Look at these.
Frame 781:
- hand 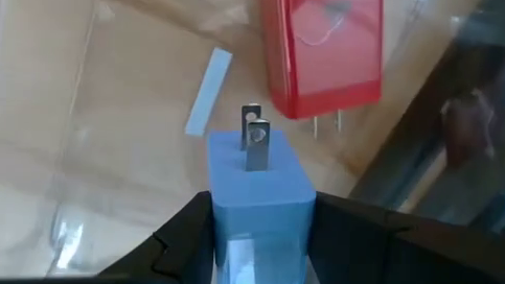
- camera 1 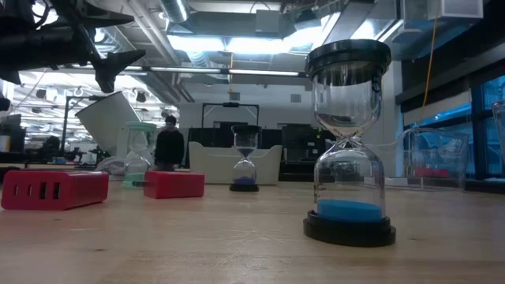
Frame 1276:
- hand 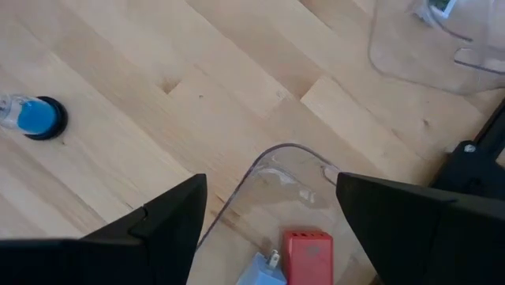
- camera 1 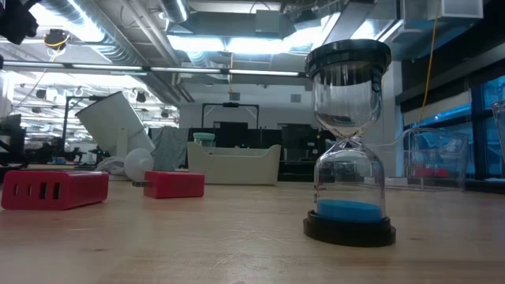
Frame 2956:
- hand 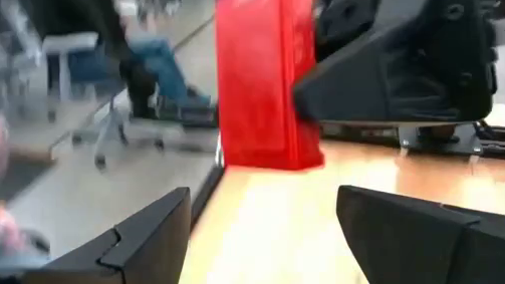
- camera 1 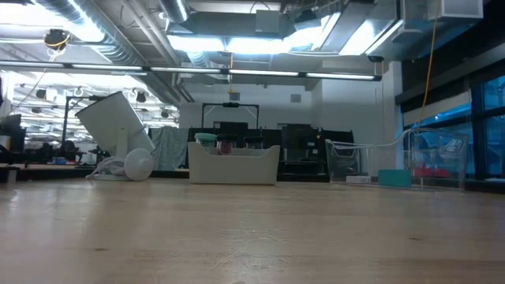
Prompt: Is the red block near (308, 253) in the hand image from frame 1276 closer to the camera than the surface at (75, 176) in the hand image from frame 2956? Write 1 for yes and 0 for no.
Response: 1

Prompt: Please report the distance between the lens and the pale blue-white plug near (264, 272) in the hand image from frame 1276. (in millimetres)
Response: 230 mm

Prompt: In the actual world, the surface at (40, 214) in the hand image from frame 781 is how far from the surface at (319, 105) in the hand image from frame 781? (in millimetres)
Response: 150 mm

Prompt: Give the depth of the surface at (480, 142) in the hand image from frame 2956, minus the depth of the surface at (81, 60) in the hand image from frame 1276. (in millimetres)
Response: 293 mm

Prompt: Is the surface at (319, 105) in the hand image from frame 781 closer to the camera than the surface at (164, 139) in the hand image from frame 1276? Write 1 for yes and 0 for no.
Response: 1

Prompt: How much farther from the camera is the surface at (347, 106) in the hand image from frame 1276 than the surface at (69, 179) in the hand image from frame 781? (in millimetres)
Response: 137 mm

